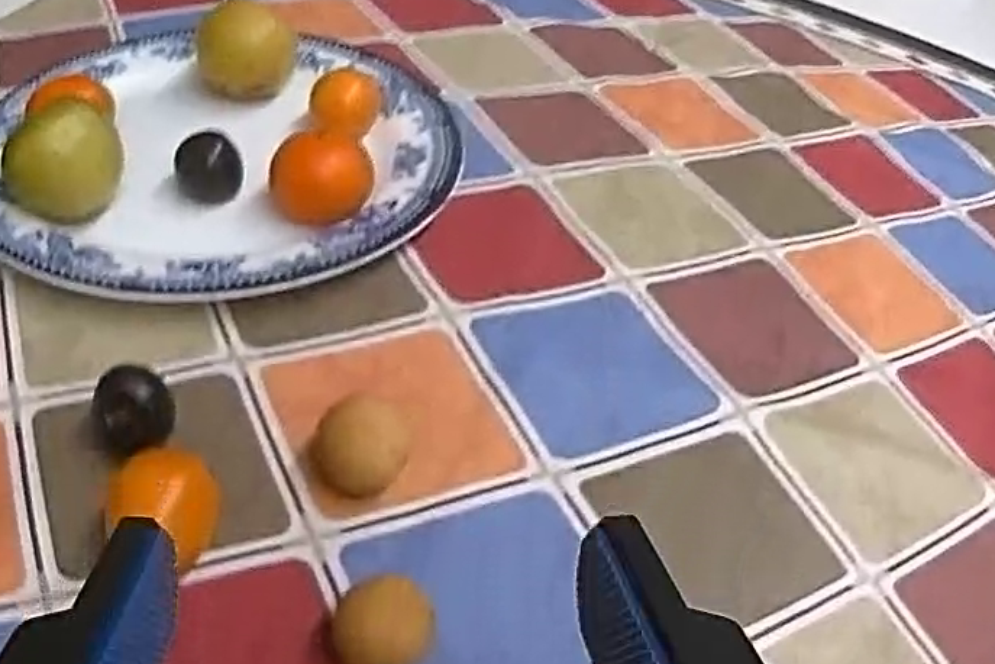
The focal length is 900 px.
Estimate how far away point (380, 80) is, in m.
0.419
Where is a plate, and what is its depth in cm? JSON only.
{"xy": [158, 248], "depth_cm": 32.5}
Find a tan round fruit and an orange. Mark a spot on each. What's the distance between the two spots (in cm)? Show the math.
Tan round fruit: pixel (383, 628), depth ≈ 19.8 cm
Orange: pixel (319, 177), depth ≈ 32.7 cm
Gap in the image plane ≈ 12.3 cm
Depth gap = 32.7 - 19.8 = 12.9 cm
Total distance = √(gap in the image plane² + depth gap²) = √(12.3² + 12.9²) = 17.8 cm
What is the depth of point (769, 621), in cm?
22.3
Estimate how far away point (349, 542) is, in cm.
23.9
